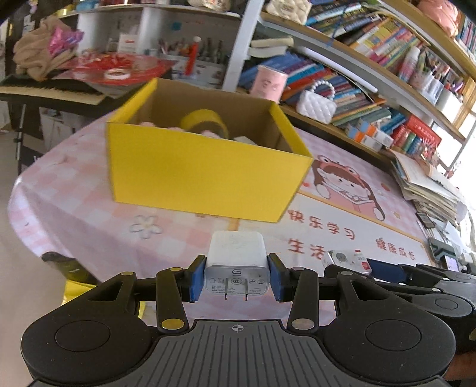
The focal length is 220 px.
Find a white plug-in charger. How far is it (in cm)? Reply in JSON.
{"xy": [237, 269], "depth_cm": 12.7}
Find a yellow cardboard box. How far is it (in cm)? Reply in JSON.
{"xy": [157, 167], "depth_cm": 23.5}
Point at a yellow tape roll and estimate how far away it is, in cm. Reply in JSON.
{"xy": [200, 120], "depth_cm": 31.5}
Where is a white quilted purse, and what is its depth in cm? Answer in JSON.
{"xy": [314, 106], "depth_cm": 64.1}
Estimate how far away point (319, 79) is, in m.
0.631
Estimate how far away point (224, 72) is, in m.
0.755
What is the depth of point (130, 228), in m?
0.248
